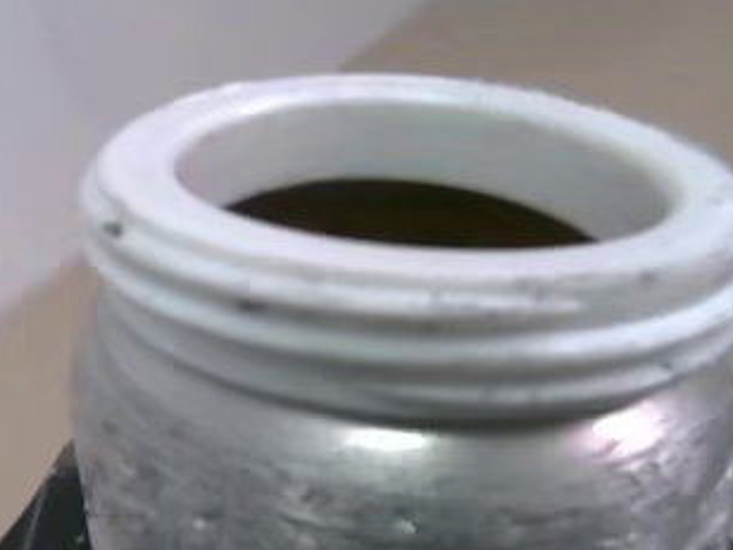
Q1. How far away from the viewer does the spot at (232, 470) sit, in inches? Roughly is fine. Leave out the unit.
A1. 2

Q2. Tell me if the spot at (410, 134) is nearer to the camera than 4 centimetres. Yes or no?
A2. no

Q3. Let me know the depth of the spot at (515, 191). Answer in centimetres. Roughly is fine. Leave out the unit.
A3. 7

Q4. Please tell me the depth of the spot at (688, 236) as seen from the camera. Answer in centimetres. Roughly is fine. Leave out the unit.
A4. 6

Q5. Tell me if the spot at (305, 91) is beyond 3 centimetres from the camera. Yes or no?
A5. yes

